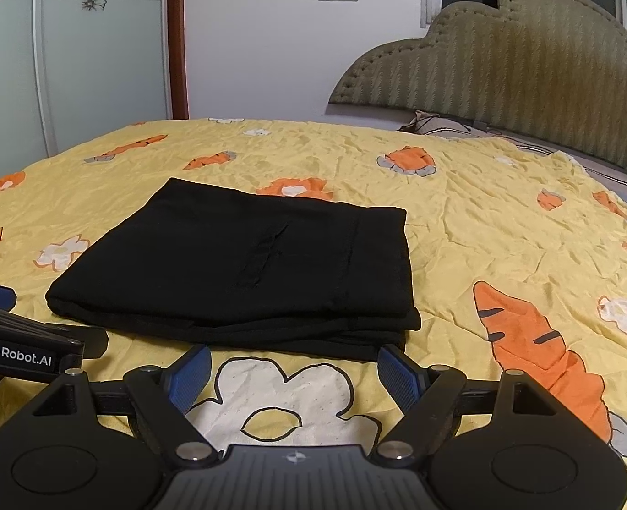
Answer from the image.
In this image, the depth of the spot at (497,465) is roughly 4.7 centimeters.
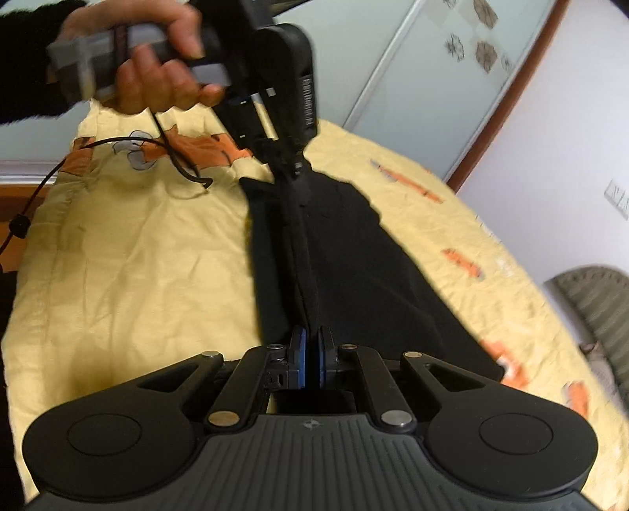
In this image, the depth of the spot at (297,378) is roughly 9.3 centimeters.
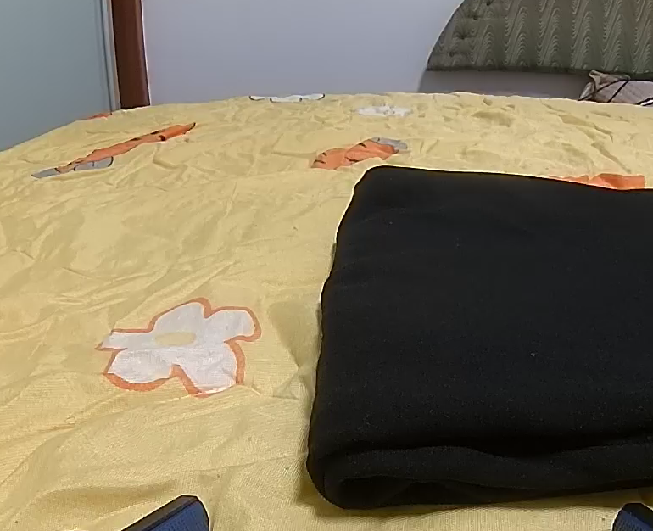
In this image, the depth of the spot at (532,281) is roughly 21.8 centimeters.
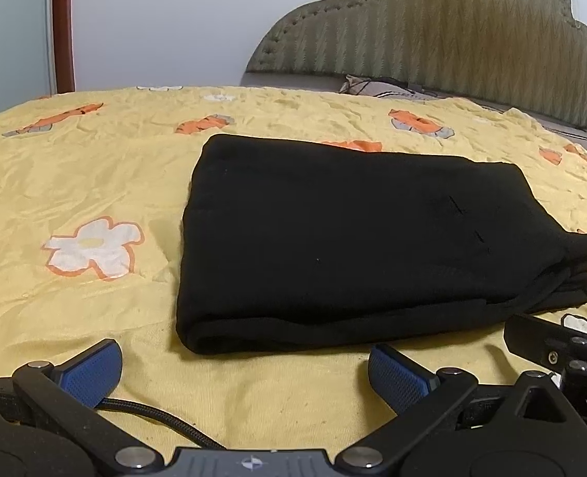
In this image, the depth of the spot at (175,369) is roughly 14.0 centimeters.
